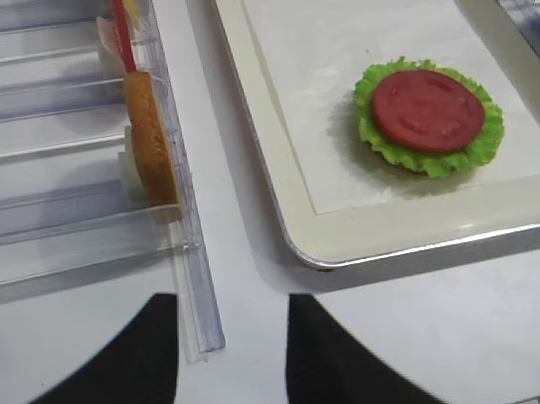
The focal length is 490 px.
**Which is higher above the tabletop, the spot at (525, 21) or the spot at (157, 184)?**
spot at (157, 184)

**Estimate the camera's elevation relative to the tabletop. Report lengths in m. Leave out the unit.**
0.311

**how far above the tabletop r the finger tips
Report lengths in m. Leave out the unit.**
0.192

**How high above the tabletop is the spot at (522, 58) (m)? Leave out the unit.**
0.019

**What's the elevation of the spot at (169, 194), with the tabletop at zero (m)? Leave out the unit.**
0.063

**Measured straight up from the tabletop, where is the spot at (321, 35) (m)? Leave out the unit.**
0.000

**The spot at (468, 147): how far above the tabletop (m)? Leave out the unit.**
0.025

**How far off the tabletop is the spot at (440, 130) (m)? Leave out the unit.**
0.032

